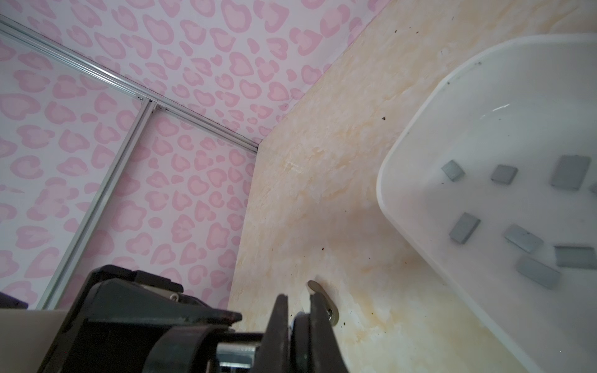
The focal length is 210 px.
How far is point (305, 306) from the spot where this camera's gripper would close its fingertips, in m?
0.291

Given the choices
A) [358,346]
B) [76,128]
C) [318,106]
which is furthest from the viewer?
[76,128]

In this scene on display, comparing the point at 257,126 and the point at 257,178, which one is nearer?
the point at 257,178

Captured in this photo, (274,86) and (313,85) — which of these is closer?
(313,85)

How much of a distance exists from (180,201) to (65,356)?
669mm

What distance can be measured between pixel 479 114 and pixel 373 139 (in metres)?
0.144

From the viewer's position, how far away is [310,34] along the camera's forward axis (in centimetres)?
52.0

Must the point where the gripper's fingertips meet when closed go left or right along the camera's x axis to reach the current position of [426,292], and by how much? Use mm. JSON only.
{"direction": "right", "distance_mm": 134}

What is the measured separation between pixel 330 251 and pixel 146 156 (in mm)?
681

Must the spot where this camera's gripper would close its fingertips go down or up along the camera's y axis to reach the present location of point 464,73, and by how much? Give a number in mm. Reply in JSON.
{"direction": "up", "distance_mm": 145}

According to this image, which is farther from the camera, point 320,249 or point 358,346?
point 320,249

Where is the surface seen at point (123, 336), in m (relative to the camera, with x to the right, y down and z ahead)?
(-0.105, 0.085, 0.126)

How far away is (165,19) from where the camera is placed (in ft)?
1.738

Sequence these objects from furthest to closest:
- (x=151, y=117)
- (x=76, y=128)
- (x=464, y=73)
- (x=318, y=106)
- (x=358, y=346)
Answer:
(x=151, y=117) → (x=76, y=128) → (x=318, y=106) → (x=358, y=346) → (x=464, y=73)

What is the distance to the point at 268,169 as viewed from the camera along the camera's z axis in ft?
2.261

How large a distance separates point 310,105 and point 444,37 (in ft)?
1.079

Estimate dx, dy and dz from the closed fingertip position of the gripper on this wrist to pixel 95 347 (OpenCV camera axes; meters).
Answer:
(-0.109, 0.032, 0.019)

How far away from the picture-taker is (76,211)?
1.826 feet

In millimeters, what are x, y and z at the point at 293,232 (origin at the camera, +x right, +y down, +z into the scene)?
(-7, 92, 449)

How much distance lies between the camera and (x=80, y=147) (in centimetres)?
59.7

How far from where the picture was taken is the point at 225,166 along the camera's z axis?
2.758 feet

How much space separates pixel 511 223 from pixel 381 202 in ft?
0.336

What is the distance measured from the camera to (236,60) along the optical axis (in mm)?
603

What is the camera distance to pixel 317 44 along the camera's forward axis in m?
0.539

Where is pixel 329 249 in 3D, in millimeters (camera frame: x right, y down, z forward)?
(53, 97, 346)

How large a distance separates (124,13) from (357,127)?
0.644 metres

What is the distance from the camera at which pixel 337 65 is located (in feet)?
1.679
